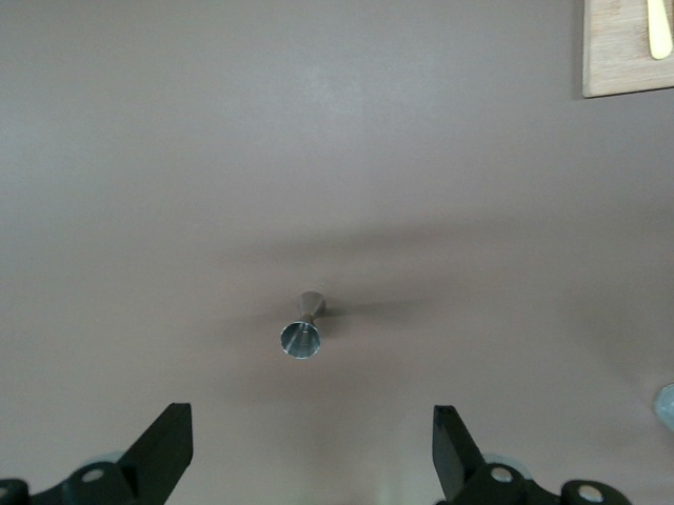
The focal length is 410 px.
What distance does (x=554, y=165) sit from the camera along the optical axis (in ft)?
1.717

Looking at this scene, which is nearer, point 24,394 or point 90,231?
point 90,231

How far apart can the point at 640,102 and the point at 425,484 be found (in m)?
0.627

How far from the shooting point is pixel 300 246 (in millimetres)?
566

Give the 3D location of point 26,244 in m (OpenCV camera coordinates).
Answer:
(-0.452, -0.017, 0.581)

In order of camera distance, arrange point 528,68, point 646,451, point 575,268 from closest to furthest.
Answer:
1. point 528,68
2. point 575,268
3. point 646,451

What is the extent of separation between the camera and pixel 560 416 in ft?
2.017

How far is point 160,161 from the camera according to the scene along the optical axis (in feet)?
1.784

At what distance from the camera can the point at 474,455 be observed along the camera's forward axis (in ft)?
0.371

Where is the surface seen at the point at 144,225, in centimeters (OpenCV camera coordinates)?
(-27.4, -4.3, 56.7)

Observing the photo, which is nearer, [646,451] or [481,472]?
[481,472]

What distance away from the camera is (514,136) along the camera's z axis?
51.7 centimetres

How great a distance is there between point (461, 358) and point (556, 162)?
0.299 m

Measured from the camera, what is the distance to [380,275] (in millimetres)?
571

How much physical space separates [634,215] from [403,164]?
313mm

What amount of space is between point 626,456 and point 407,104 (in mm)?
627

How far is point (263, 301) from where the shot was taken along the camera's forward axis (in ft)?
1.932

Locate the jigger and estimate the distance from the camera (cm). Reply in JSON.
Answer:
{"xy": [302, 332], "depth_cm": 48.5}
